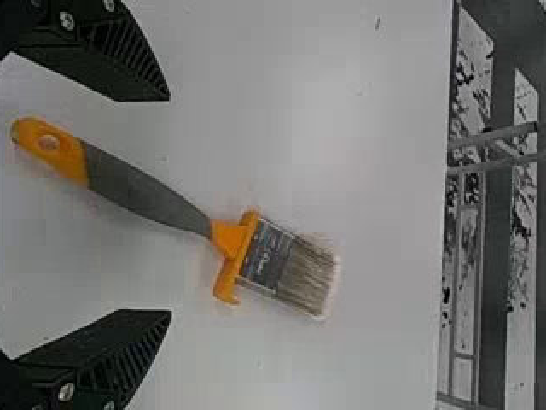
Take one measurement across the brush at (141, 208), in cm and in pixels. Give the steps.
Actual size ≈ 21.5 cm
Edge pixels: (32, 155), (328, 299)
Size in the image = sqrt((328 - 32)^2 + (299 - 155)^2) = 329 px
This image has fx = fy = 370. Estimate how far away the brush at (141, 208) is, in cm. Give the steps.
Distance from the camera = focal length * actual size / size in the image = 370 * 21.5 / 329 = 24.2 cm
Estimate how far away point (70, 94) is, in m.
0.209
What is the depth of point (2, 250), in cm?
18.3
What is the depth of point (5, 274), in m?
0.183
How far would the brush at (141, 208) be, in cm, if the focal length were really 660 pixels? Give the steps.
Distance from the camera = focal length * actual size / size in the image = 660 * 21.5 / 329 = 43.1 cm
